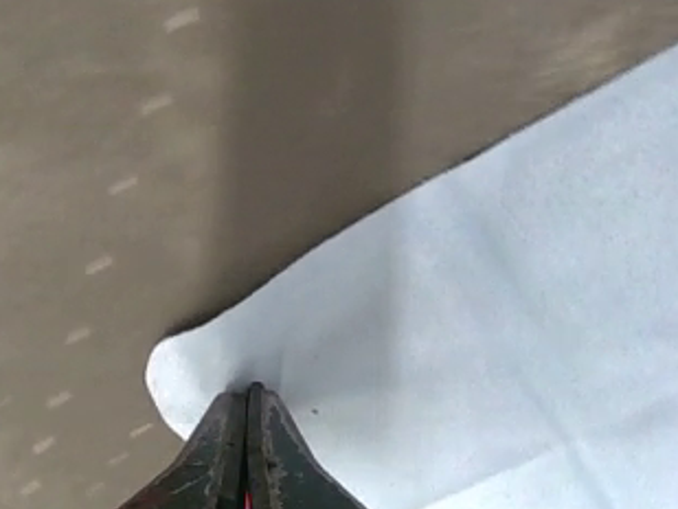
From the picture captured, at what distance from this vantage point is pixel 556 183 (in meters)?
0.132

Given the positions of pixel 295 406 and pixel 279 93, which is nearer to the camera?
pixel 279 93

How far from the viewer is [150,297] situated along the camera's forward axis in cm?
14.4

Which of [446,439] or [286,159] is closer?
[286,159]

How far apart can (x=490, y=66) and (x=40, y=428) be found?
4.07 inches

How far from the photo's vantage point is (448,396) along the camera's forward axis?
149 mm

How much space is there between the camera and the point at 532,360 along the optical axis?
0.145 meters

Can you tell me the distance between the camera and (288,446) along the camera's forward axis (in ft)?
0.376

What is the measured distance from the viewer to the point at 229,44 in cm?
12.5

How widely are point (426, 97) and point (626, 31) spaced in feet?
0.093

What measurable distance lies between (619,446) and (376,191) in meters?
0.063

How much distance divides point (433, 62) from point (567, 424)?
6.7cm

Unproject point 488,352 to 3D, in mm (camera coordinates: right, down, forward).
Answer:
(25, 16, 145)

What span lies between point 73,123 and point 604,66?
0.079m

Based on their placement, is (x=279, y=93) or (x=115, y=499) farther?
(x=115, y=499)

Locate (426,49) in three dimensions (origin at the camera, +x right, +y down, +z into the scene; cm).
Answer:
(1.2, -2.9, 12.4)

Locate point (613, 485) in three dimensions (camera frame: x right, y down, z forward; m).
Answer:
(0.049, 0.041, 0.155)

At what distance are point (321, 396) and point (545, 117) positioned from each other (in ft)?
0.196

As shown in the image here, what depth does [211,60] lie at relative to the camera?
12.6cm

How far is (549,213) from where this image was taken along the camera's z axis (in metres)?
0.134

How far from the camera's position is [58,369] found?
0.497 feet
